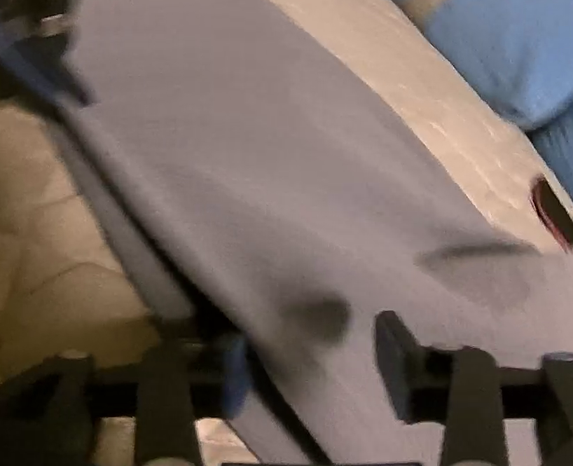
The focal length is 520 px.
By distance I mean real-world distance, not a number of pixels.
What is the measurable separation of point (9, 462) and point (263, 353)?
8.4 centimetres

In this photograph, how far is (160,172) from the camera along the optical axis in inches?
6.14

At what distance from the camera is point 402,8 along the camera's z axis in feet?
1.916

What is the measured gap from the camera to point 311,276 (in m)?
0.159

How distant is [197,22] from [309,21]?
0.605 feet

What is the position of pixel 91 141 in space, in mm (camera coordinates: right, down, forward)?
(-65, -29, 161)

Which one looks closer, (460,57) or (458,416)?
(458,416)

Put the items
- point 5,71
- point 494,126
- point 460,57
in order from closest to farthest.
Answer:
point 5,71 < point 494,126 < point 460,57

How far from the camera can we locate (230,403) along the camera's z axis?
0.089m

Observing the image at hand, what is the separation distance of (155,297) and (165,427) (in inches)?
3.18

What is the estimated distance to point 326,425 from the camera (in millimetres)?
133

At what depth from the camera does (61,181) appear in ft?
0.534

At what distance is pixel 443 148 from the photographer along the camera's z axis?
0.369 m

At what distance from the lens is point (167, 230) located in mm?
146

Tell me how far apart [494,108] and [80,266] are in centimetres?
51.3

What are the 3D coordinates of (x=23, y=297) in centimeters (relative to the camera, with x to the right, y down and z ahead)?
(-7.8, 2.0, 13.9)

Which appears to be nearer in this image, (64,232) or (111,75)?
(64,232)

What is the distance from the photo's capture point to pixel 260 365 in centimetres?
13.8

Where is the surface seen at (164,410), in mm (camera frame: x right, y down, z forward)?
(-18, 26, 73)

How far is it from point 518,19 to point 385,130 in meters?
0.378

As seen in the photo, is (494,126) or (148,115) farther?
(494,126)

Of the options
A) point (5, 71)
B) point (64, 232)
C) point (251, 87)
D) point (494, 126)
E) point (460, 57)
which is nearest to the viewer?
point (5, 71)

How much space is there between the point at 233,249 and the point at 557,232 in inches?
15.29
